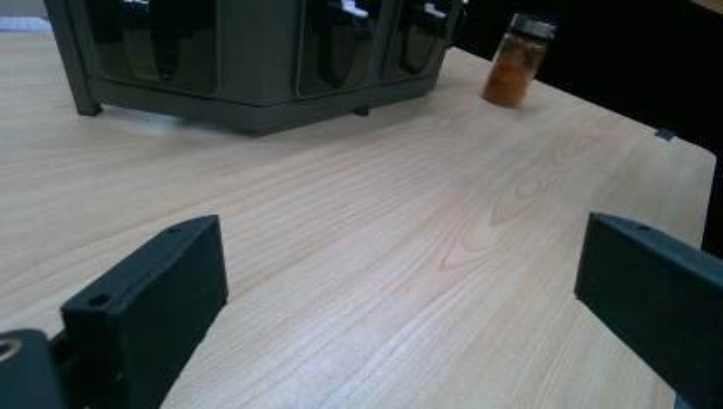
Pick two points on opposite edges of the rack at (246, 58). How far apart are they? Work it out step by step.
True size ≈ 37.1 cm
Edges: (63, 66), (440, 66)
Apparent size = 440 - 63 = 377 px
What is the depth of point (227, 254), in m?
0.210
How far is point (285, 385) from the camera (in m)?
0.158
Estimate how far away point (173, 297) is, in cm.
7.1
